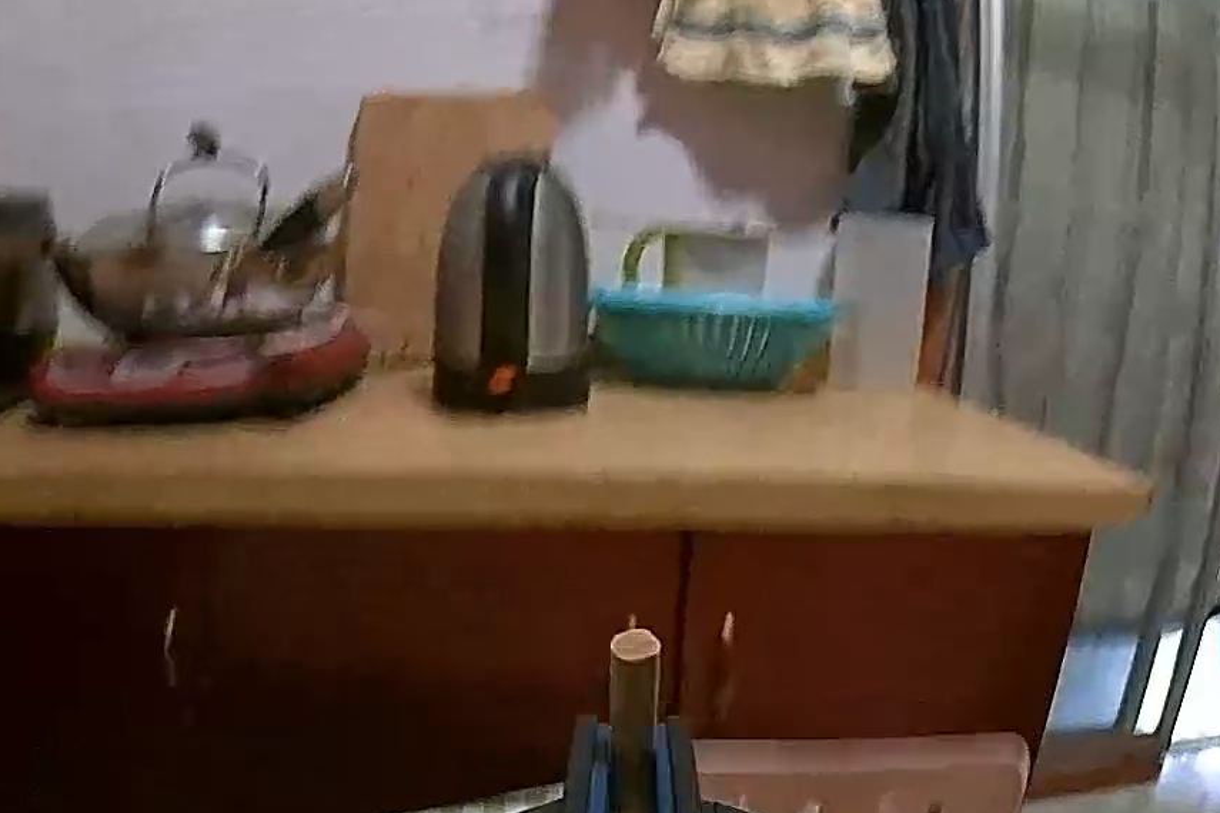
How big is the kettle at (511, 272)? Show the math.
Actual size ≈ 21.8 cm
Endpoints: (511, 156), (511, 410)
Apparent size = 410 - 156 = 254 px
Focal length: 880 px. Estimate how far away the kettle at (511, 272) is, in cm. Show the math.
Depth = focal length * actual size / apparent size = 880 * 21.8 / 254 = 75.5 cm
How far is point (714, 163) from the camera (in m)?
1.098
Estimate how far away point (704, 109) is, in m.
1.074
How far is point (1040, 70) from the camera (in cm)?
134.7
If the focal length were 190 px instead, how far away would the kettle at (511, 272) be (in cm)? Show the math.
Depth = focal length * actual size / apparent size = 190 * 21.8 / 254 = 16.3 cm
